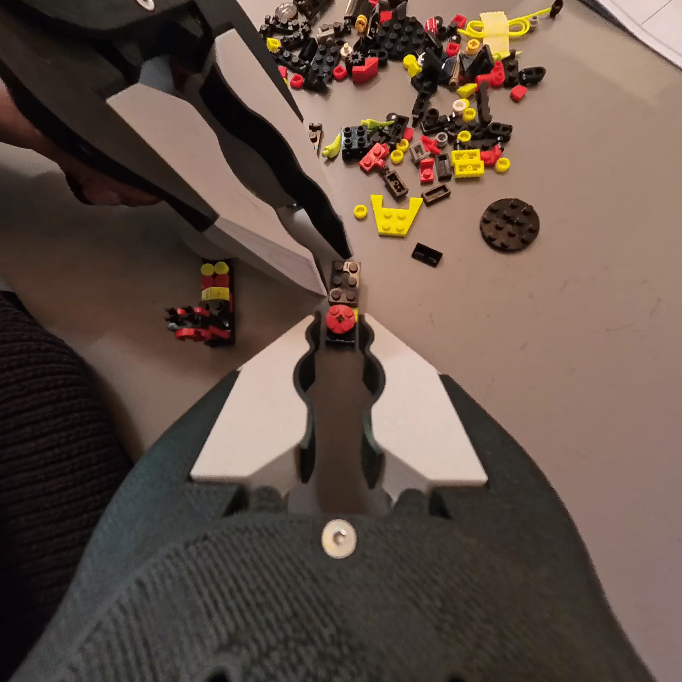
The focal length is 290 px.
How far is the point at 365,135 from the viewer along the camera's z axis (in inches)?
6.94

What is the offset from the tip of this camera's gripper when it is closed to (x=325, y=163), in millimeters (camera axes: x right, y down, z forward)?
(-10, -100, 32)

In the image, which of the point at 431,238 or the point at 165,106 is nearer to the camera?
the point at 165,106

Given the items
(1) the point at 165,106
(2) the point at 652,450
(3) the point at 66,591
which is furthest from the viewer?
(2) the point at 652,450

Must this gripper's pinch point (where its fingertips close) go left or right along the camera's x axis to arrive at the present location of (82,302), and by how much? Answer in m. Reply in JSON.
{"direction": "left", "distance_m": 0.163}

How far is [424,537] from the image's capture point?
50 mm

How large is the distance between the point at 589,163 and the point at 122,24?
0.229 metres

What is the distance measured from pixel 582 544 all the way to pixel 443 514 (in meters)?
0.024

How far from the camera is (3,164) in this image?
20.3 centimetres

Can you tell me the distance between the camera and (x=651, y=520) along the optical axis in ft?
0.449

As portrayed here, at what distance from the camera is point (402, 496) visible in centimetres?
6.0

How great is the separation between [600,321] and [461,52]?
0.194m

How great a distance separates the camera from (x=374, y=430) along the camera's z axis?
74 mm

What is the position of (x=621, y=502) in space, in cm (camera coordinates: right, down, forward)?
(13.6, 7.9, 13.9)

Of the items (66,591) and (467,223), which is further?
(467,223)

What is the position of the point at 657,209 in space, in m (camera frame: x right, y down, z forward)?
(0.180, -0.075, 0.162)

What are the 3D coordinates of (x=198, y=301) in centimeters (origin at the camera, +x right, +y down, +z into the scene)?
(-8.7, -2.4, 17.5)

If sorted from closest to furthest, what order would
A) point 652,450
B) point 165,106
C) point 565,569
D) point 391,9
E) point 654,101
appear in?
point 565,569, point 165,106, point 652,450, point 654,101, point 391,9

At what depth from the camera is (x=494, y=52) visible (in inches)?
7.33

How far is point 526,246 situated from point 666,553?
0.164m

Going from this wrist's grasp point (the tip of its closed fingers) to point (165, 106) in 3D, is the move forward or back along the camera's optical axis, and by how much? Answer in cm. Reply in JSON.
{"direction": "back", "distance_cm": 5.9}

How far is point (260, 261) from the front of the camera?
12.4cm

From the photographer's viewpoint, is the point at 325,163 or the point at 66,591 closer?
the point at 66,591

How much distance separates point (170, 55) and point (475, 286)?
0.561 ft

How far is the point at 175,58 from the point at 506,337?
195 millimetres

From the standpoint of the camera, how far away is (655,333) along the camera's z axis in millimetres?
151

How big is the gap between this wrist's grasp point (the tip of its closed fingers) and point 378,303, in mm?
27
